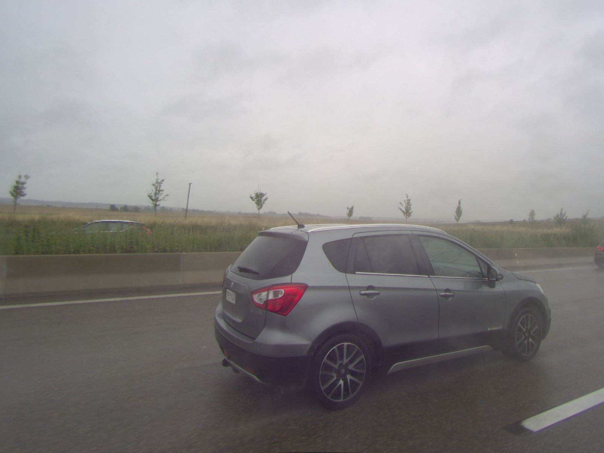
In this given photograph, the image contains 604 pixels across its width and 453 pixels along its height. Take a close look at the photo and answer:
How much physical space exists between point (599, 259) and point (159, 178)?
101 feet

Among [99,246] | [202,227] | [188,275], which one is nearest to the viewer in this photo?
[188,275]

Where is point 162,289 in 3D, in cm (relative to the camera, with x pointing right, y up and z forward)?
(-95, -41, 258)

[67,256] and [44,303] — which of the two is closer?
[44,303]

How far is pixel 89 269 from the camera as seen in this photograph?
346 inches

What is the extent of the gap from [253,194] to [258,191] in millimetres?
793

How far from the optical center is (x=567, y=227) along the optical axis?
21018 millimetres

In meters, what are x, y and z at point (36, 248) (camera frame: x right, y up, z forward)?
(-5.95, -0.47, 8.67)

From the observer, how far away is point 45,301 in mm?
7367

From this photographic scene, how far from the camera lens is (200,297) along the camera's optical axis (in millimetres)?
2596

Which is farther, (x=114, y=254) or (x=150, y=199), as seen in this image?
(x=150, y=199)

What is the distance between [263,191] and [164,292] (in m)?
35.4

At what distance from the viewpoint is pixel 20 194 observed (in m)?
28.9

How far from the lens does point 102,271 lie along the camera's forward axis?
9152mm

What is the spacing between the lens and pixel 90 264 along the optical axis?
888 cm

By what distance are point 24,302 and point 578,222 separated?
24.3m

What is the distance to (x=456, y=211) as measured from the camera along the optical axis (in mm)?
50197

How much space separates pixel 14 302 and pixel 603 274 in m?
18.9

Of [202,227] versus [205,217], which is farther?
[205,217]

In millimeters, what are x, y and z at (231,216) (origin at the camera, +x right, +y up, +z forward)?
(-6280, 813, 33704)

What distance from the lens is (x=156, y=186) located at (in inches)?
1287

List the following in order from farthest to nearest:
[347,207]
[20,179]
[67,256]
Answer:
[347,207] > [20,179] > [67,256]

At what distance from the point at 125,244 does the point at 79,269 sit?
1.26 meters
